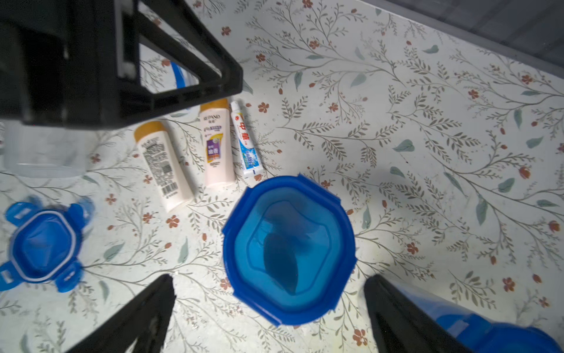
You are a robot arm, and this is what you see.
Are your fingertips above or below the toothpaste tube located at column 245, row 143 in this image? below
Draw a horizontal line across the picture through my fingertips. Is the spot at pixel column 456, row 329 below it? yes
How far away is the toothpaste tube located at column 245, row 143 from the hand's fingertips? ~8.2 inches
